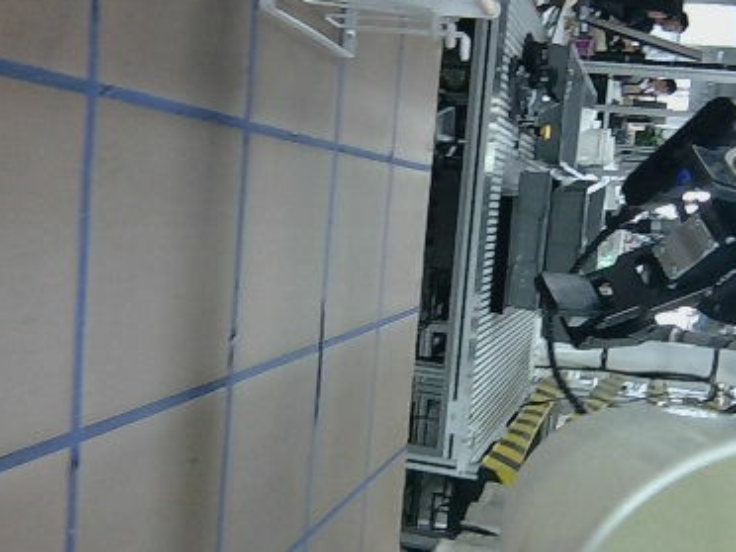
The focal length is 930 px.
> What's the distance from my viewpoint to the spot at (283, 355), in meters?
approximately 1.010 metres
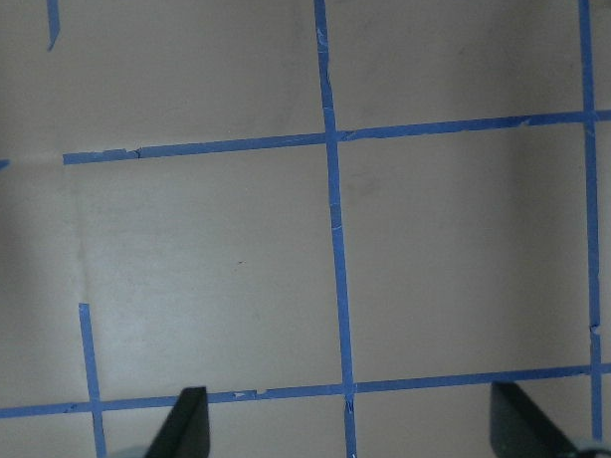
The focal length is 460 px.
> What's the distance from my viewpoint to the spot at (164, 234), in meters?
approximately 0.437 metres
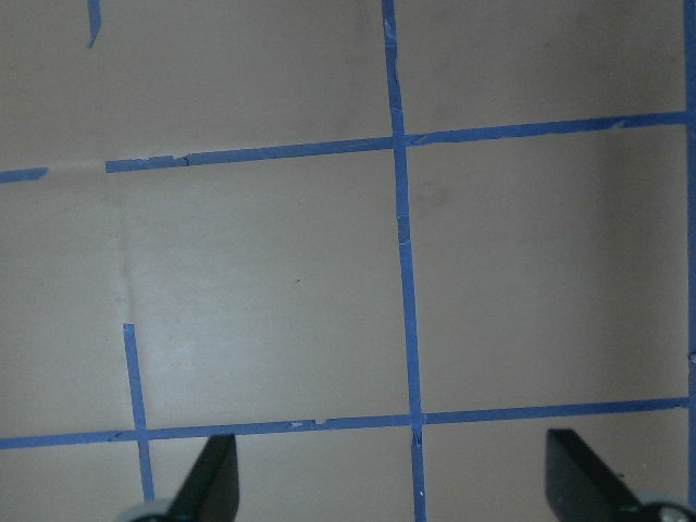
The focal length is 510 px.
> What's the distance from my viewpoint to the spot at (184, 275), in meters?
approximately 0.439 metres
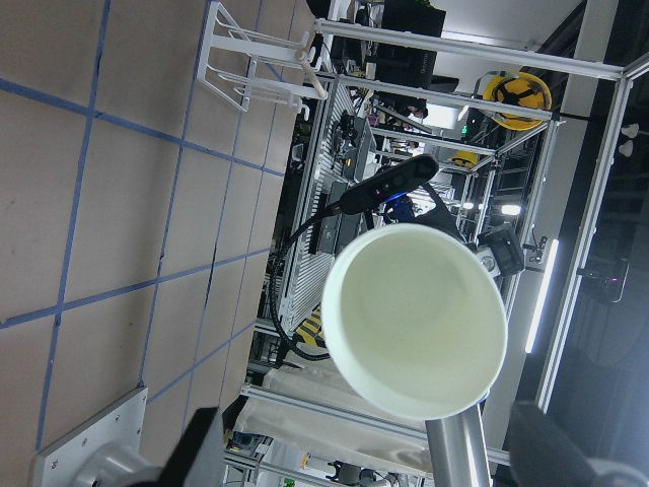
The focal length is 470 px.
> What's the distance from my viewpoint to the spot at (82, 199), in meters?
approximately 0.578 metres
